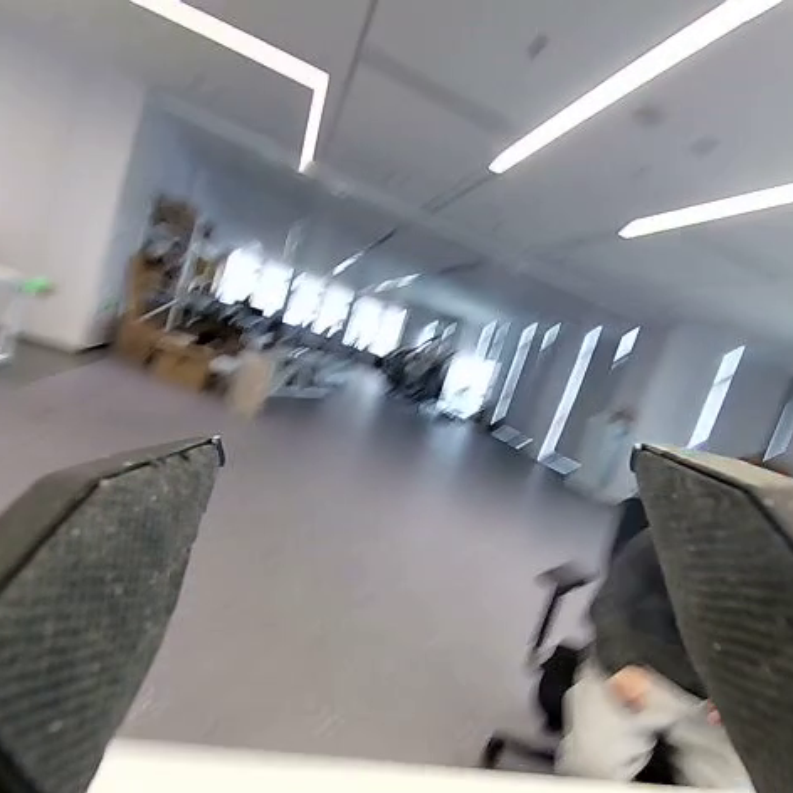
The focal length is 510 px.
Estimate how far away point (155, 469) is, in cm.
7.8
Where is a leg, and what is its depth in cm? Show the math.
Location: (609, 743)
Edges: (565, 716), (658, 726)
Size in pixels = √((658 - 565)² + (726 - 716)²) = 94 px
Real size ≈ 19.6 cm
Depth = focal length · real size / size in pixels = 510 · 19.6 / 94 = 106.3 cm
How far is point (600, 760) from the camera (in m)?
1.034
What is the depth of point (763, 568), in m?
0.062
